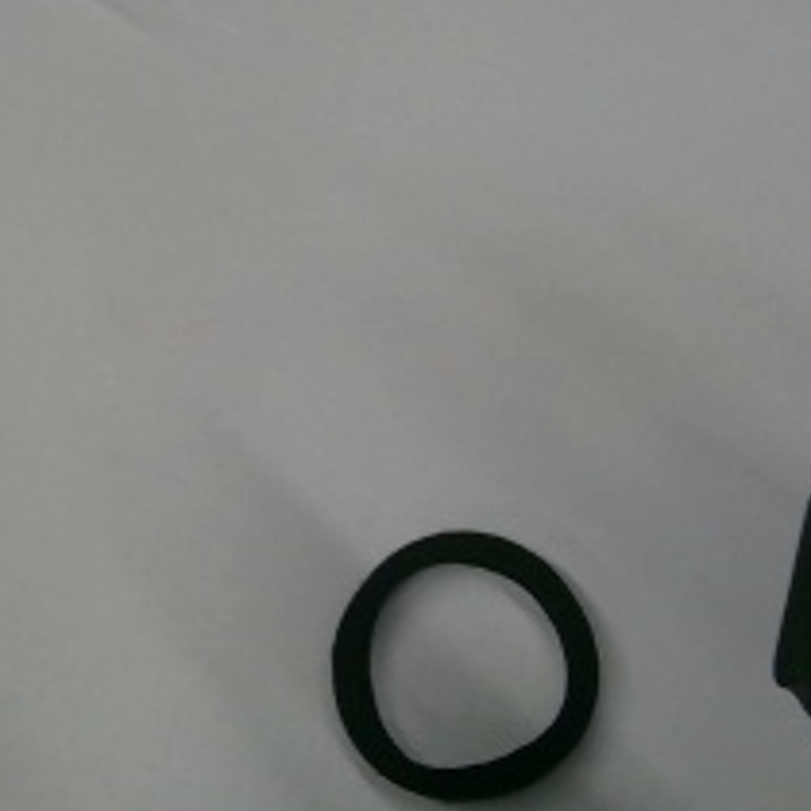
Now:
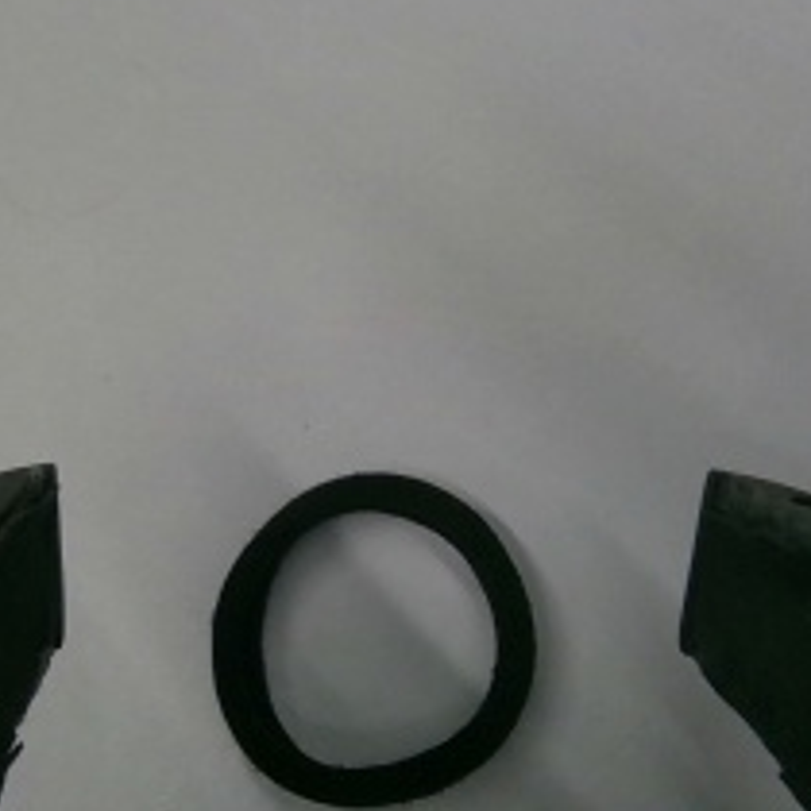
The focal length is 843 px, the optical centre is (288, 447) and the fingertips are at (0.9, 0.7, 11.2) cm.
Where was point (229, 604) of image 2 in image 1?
[345, 642]
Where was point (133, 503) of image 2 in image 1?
[249, 566]
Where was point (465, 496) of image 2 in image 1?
[531, 546]
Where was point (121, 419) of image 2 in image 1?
[232, 497]
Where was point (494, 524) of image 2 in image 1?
[557, 568]
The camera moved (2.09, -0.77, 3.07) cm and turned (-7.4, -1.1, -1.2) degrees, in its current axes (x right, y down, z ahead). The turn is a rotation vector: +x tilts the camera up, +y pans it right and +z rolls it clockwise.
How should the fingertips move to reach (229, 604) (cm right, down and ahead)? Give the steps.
In image 1: (345, 642)
Lens distortion: small
Without the rotation = (345, 642) rotated by (7.4, 1.1, 1.2) degrees = (357, 532)
Disparity in x = 357 - 229 = 128 px
Pixels from centre = 357 - 288 = 69 px
Depth = (focal length * move right - pixels from centre * move ahead) / disparity = (843 * 2.09 - 69 * 3.07) / 128 = (1761.87 - 211.83) / 128 = 1550.04 / 128 = 12.1 cm
Right of the camera = (x - centre x) * depth / focal length = (229 - 288) * 12.1 / 843 = -0.8 cm
Down from the camera = (y - centre y) * depth / focal length = (604 - 447) * 12.1 / 843 = 2.3 cm
Offset = (right, down, depth) - fingertips = (-0.8, 2.3, 12.1) - (0.9, 0.7, 11.2) = (-1.7, 1.6, 0.9) cm
Would the fingertips close on that exact spot? no
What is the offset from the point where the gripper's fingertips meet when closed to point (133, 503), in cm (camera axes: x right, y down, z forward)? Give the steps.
In image 1: (249, 566)
Lens distortion: small
Without the rotation = (249, 566) rotated by (7.4, 1.1, 1.2) degrees = (264, 456)
Disparity in x = 264 - 133 = 131 px
Pixels from centre = 264 - 288 = -24 px
Depth = (focal length * move right - pixels from centre * move ahead) / disparity = (843 * 2.09 - (-24) * 3.07) / 131 = (1761.87 - (-73.68)) / 131 = 1835.55 / 131 = 14.0 cm
Right of the camera = (x - centre x) * depth / focal length = (133 - 288) * 14.0 / 843 = -2.6 cm
Down from the camera = (y - centre y) * depth / focal length = (503 - 447) * 14.0 / 843 = 0.9 cm
Offset = (right, down, depth) - fingertips = (-2.6, 0.9, 14.0) - (0.9, 0.7, 11.2) = (-3.5, 0.2, 2.8) cm
Would the fingertips close on that exact spot? no
